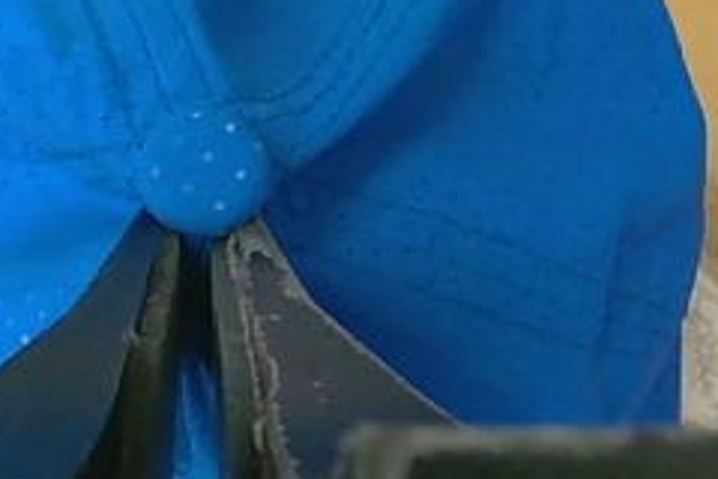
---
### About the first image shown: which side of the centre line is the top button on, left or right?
left

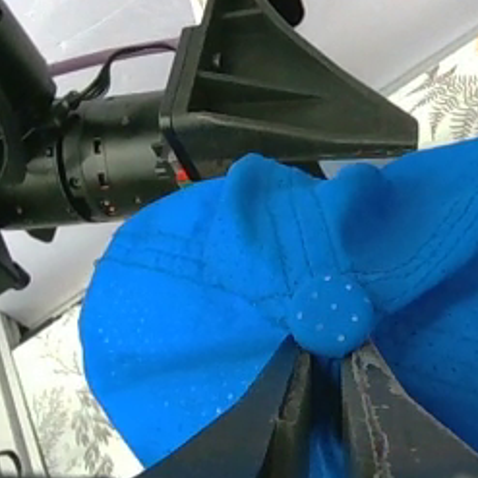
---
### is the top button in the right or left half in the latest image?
right

